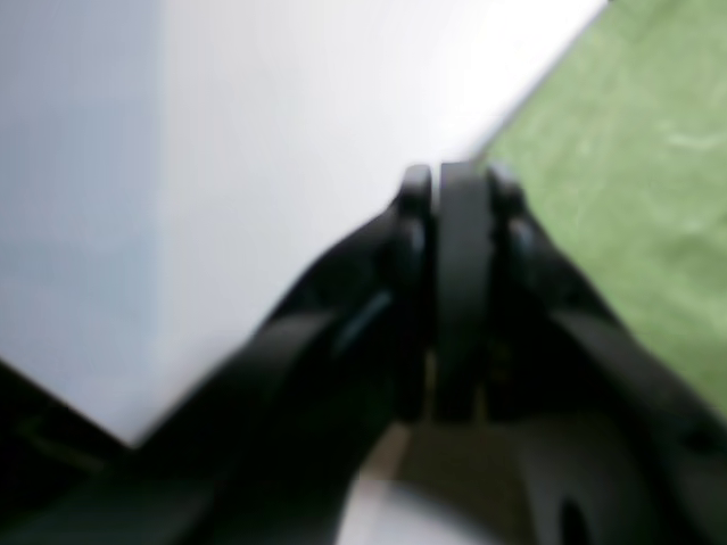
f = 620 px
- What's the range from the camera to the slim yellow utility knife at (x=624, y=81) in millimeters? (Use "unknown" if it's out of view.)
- unknown
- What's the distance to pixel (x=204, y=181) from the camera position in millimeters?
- 206 millimeters
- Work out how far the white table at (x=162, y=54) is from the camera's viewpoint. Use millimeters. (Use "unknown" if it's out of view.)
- 210 millimeters
